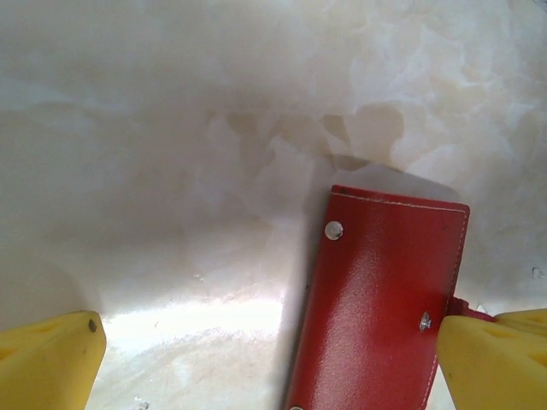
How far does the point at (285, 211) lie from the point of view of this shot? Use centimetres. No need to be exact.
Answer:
The point at (285, 211) sits about 12 centimetres away.
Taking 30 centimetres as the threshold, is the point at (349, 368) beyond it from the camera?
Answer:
no
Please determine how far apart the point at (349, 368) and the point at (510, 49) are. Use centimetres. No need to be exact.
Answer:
They're about 16 centimetres apart.
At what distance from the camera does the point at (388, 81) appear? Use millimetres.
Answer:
Somewhere near 132 millimetres.
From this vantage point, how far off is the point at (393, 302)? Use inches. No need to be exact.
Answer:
It's about 5 inches away.
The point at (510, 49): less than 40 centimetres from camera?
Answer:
yes
